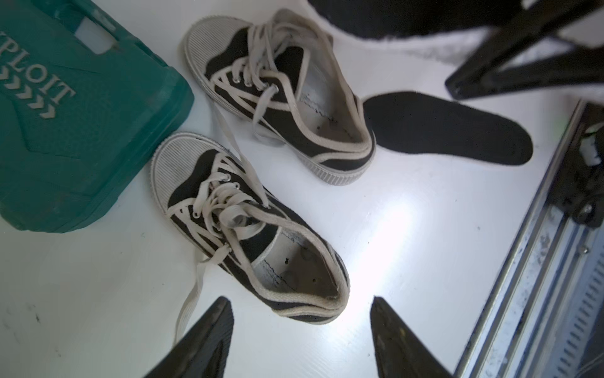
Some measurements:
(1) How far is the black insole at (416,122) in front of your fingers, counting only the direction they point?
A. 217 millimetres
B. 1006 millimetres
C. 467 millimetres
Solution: A.
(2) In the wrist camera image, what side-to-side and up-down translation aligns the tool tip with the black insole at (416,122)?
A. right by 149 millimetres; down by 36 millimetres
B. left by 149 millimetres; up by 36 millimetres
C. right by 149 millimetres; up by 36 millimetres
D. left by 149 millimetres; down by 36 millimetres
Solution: C.
